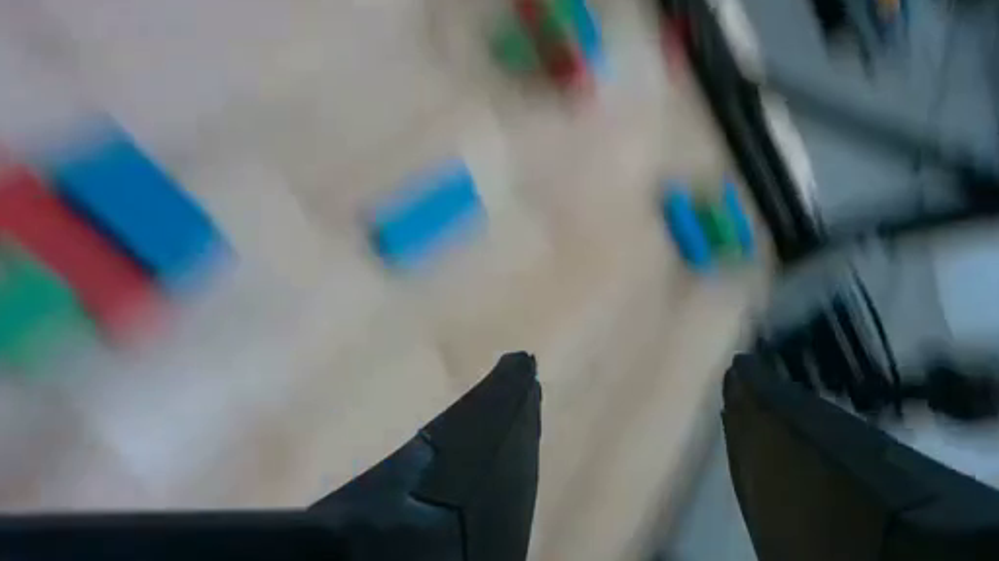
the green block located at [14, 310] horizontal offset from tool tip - Left: 20.0 cm.
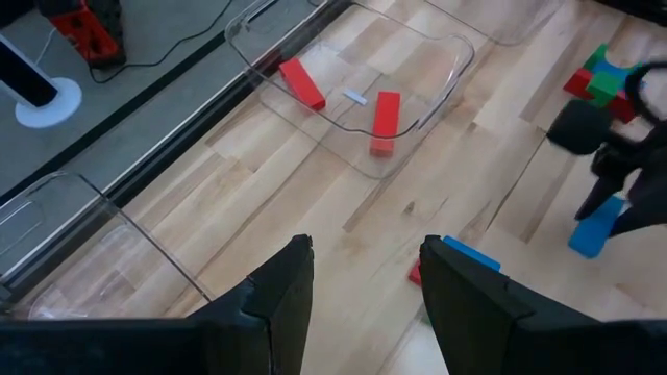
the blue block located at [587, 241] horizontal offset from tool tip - Right: 23.2 cm.
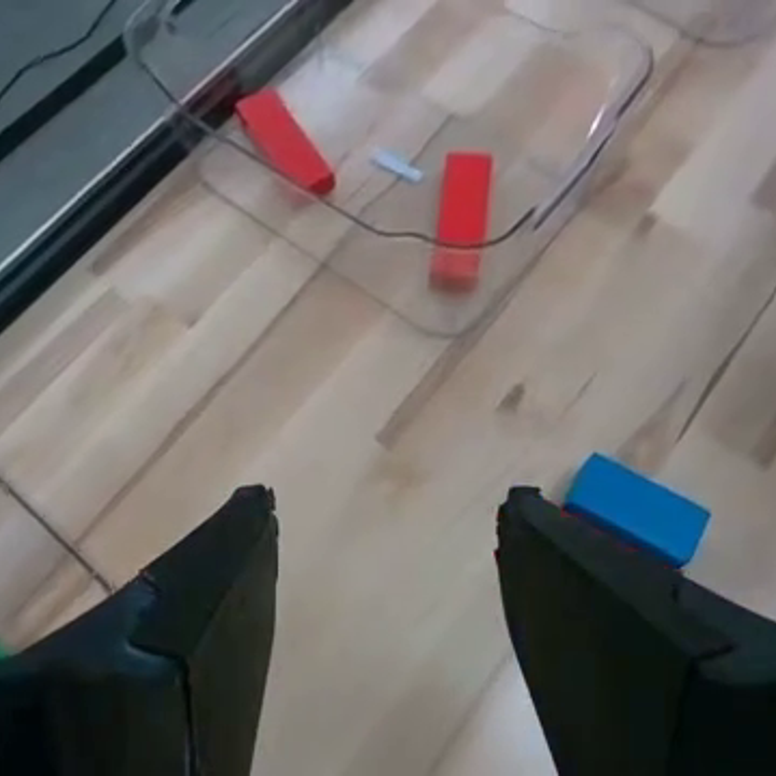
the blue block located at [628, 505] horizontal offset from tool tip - Right: 13.4 cm.
